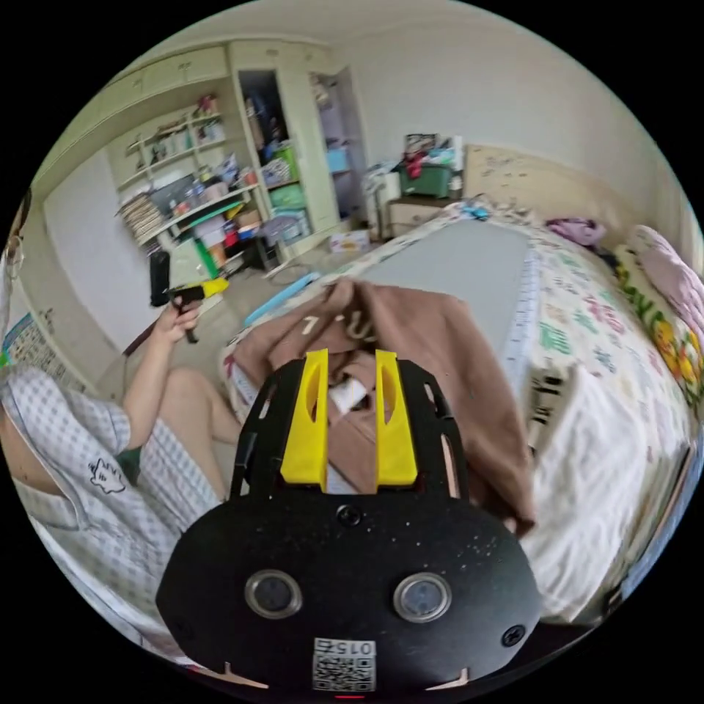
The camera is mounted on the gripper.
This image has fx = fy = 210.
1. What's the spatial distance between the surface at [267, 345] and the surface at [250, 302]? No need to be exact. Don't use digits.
one hundred forty-three centimetres
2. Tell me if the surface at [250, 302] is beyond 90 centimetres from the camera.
yes
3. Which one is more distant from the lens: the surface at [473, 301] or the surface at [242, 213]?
the surface at [242, 213]
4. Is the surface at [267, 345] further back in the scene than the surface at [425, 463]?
yes
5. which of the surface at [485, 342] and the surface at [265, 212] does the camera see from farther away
the surface at [265, 212]
